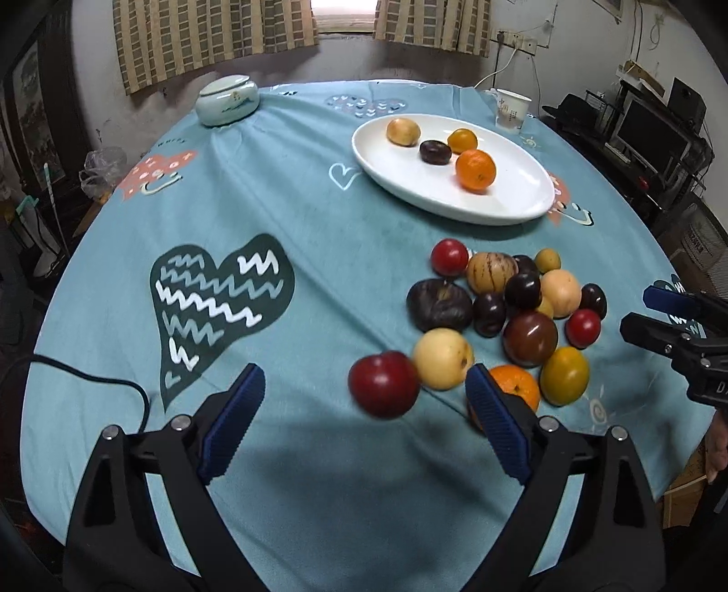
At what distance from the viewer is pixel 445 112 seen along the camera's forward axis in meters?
0.47

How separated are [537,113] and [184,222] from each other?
156.9cm

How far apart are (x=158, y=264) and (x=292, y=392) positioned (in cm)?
18.8

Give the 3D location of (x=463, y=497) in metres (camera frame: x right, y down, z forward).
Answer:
(0.059, 0.123, 0.124)

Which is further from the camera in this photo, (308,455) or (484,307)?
(484,307)

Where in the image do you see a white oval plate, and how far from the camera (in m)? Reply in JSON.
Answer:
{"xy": [514, 200], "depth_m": 0.287}

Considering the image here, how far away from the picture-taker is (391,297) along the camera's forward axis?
0.21 m

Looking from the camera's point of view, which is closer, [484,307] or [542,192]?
[484,307]

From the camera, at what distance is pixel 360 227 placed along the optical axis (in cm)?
25.4

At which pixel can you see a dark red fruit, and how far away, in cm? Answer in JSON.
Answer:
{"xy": [384, 385], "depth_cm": 13.8}

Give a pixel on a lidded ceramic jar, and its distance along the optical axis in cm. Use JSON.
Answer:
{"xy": [228, 99], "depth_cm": 39.5}

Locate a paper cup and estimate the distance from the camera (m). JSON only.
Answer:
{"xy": [512, 108], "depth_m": 0.395}

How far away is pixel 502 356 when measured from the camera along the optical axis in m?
0.18

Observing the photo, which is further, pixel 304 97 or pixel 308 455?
pixel 304 97

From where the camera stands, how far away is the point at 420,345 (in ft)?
0.52

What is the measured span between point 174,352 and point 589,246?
0.44 m

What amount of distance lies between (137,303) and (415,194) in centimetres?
27.2

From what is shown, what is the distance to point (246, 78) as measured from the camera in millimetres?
416

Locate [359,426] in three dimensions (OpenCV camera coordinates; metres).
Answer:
(-0.003, 0.082, 0.154)

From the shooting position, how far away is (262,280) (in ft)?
0.71

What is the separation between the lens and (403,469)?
137 mm

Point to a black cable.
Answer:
(90, 378)
